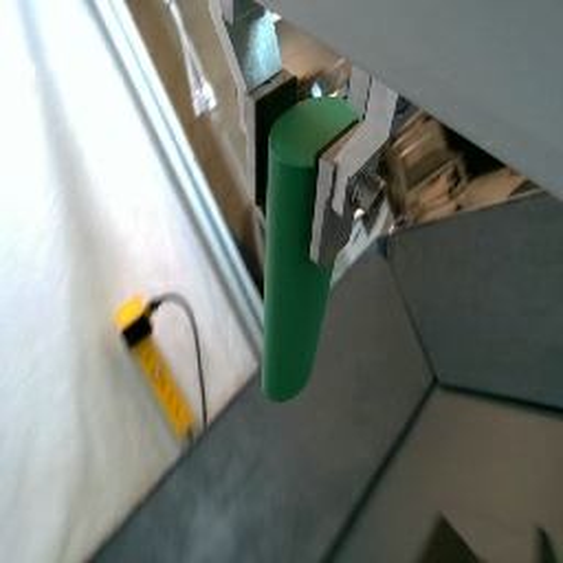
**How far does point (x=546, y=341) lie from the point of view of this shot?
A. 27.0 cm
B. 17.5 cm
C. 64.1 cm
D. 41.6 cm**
D. 41.6 cm

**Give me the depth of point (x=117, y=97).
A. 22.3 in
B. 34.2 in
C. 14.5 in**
A. 22.3 in

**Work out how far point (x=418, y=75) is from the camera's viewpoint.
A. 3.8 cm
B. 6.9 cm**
B. 6.9 cm

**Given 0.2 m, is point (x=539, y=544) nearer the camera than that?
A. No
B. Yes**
A. No

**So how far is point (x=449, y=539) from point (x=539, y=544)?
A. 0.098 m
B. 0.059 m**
A. 0.098 m

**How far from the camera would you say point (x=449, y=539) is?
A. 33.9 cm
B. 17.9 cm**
A. 33.9 cm

